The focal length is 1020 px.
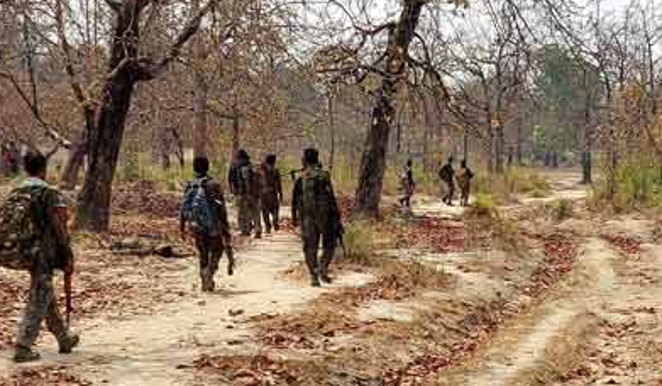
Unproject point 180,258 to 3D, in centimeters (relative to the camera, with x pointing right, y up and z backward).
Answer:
(-274, -119, -1835)

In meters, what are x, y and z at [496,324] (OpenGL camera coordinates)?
(2.28, -1.82, -14.40)

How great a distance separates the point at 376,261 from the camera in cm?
1784

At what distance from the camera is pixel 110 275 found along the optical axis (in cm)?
1579

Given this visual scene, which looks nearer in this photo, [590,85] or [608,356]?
[608,356]

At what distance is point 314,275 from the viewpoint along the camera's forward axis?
14.9 meters

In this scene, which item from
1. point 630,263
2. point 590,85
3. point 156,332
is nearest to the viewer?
point 156,332

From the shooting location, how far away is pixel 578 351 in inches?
474

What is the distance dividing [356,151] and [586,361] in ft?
163

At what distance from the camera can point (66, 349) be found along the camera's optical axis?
967cm

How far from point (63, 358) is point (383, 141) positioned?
17.0 metres

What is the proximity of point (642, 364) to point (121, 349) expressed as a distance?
5.59 metres

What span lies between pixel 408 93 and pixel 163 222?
7.09 metres

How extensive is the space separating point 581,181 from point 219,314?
186 feet

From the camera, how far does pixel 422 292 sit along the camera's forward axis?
1530cm

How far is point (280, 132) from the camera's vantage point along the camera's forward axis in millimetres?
42036

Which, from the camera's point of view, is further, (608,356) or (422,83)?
(422,83)

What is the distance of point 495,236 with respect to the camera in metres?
23.9

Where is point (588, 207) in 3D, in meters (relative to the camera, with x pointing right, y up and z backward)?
(8.70, -0.48, -35.49)

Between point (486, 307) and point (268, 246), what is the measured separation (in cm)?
658

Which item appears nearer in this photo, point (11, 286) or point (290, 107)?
point (11, 286)

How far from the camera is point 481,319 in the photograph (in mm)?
14608

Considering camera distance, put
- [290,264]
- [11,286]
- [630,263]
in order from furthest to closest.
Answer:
1. [630,263]
2. [290,264]
3. [11,286]
